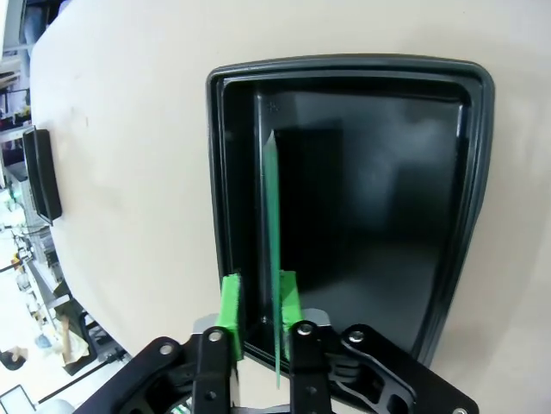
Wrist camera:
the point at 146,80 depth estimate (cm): 23.4
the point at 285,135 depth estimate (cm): 17.3
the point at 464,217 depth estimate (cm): 10.5
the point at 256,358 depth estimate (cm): 20.6
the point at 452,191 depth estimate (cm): 12.7
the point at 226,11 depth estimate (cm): 17.0
